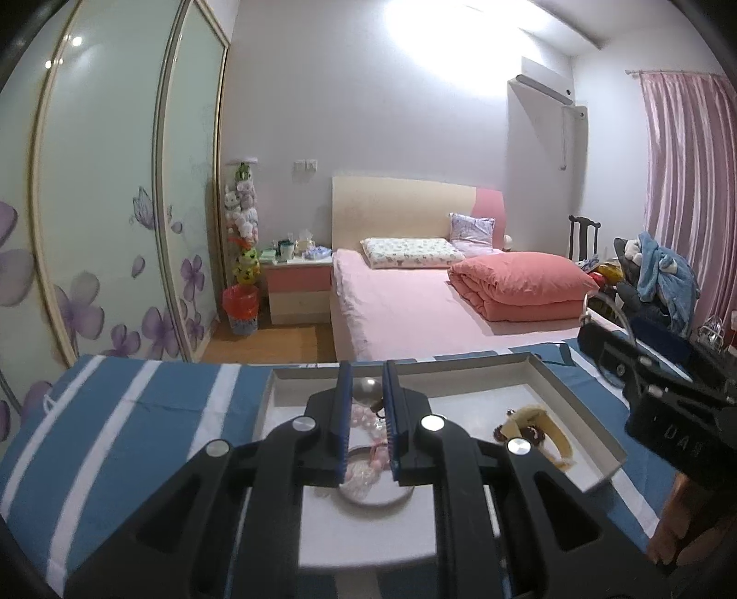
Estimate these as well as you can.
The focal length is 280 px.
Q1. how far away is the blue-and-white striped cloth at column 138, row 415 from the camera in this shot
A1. about 22.3cm

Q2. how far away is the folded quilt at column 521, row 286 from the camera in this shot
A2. about 109.4cm

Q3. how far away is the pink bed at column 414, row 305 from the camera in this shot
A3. about 130.5cm

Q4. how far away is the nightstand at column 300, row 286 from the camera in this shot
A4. about 187.8cm

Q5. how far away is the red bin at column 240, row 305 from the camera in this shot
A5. about 171.8cm

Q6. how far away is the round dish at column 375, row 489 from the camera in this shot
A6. about 19.1cm

